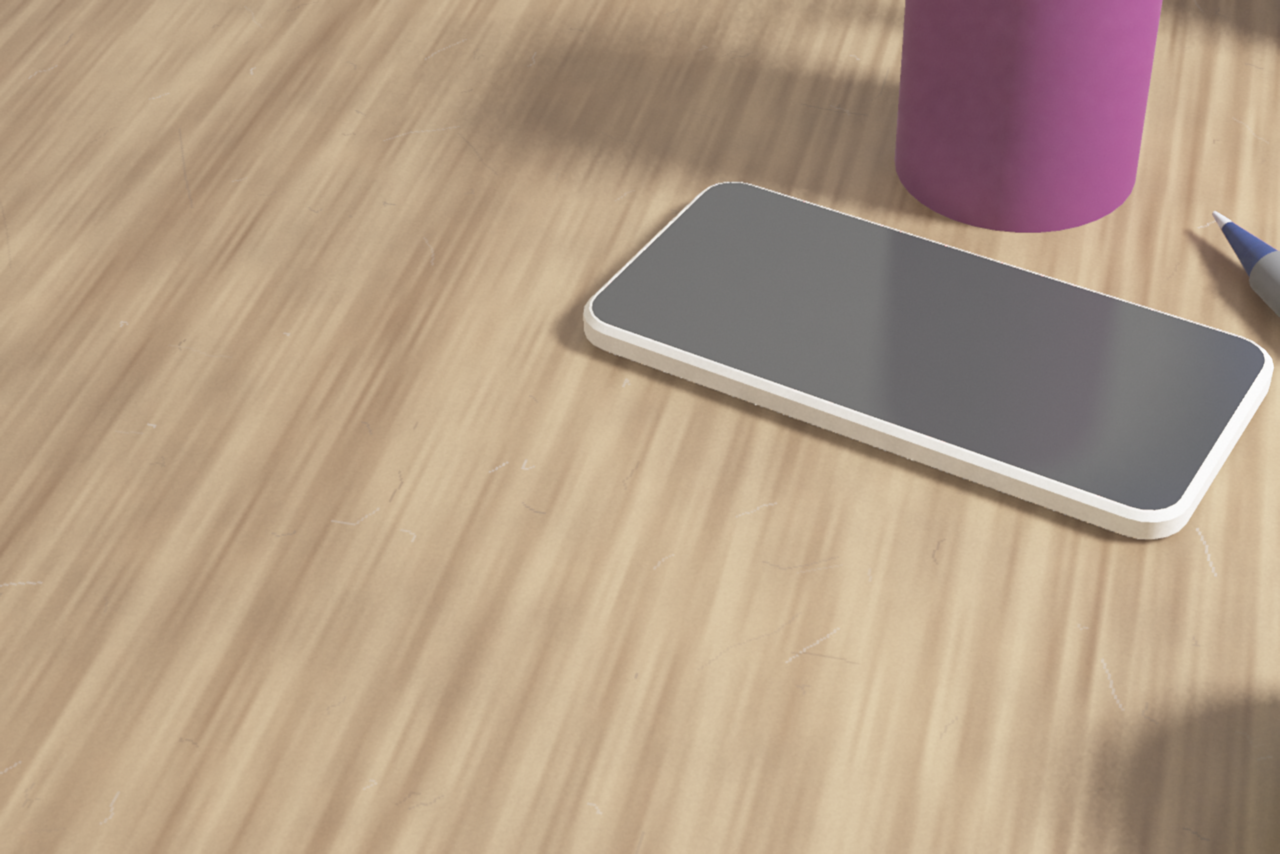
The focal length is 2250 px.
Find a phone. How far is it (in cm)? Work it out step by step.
Pixel: (938, 356)
Endpoints: (628, 262), (1230, 450)
Apparent size = √((1230 - 628)² + (450 - 262)²) = 631 px
Real size ≈ 15.5 cm
Distance from the camera = focal length × real size / apparent size = 2250 × 15.5 / 631 = 55.3 cm
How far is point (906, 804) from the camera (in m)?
0.44
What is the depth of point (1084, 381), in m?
0.53
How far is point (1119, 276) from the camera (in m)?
0.57
